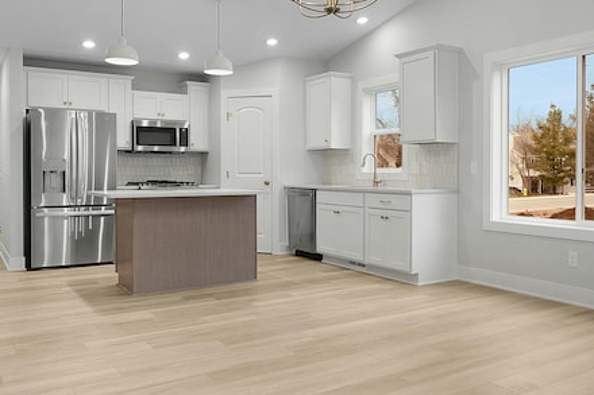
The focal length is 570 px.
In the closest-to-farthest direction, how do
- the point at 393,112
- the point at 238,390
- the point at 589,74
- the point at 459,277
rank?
the point at 238,390 → the point at 589,74 → the point at 459,277 → the point at 393,112

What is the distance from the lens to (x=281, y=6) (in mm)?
5768

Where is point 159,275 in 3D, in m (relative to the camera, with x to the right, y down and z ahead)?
(-1.20, 0.68, 4.97)

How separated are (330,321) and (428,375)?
116 centimetres

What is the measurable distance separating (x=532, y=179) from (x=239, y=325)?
9.46 feet

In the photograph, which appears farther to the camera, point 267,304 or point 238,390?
point 267,304

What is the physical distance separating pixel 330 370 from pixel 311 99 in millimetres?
4673

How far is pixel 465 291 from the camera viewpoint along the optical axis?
16.2ft

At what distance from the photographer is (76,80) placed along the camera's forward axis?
6.92 meters

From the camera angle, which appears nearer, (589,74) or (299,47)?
(589,74)

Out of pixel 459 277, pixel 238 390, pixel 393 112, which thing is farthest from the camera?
pixel 393 112

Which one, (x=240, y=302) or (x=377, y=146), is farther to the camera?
(x=377, y=146)

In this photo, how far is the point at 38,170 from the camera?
20.4 ft

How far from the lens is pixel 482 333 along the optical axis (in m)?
3.69

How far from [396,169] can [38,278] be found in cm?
397

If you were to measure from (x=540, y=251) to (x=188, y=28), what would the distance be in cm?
424

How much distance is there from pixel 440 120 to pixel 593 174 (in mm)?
1408

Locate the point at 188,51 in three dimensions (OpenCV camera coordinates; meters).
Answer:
(-1.34, -1.80, 6.92)

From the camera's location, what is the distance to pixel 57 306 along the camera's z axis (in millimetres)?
4496

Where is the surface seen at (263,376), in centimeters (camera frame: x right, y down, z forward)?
(-17, 92, 294)

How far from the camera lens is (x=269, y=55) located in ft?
23.6

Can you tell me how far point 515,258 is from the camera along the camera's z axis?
16.2 ft

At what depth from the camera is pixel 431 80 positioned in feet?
17.3
